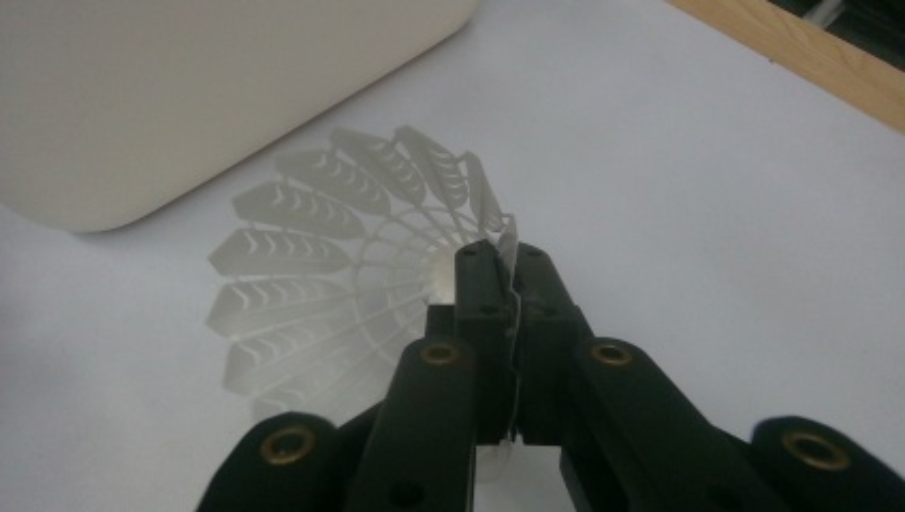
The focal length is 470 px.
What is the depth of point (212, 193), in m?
0.204
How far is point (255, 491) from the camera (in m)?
0.051
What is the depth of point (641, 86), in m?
0.259
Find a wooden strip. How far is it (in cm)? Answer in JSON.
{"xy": [778, 35], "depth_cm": 32.3}
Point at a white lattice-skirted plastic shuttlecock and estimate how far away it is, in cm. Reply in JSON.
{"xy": [338, 261], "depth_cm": 15.9}
